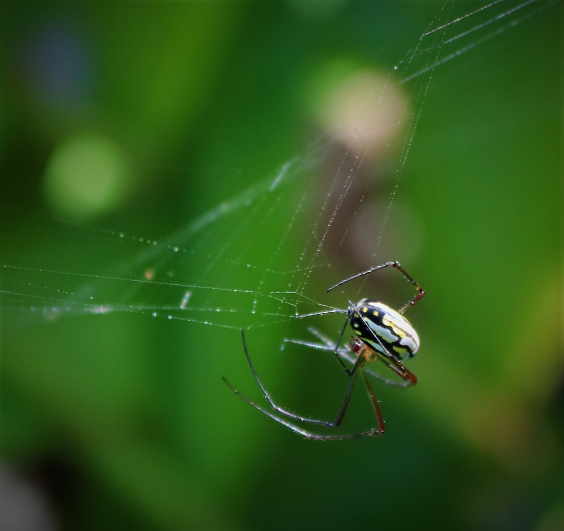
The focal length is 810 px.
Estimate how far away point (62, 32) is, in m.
0.085
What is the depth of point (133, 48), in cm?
8.4
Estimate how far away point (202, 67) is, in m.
0.082
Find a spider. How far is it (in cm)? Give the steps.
Location: (364, 350)
Edges: (285, 426), (422, 290)
Span in the image = sqrt((422 - 285)^2 + (426 - 290)^2) = 193 px
Physical span ≈ 1.7 cm
Depth = focal length * physical span / span in the image = 810 * 1.7 / 193 = 7.1 cm
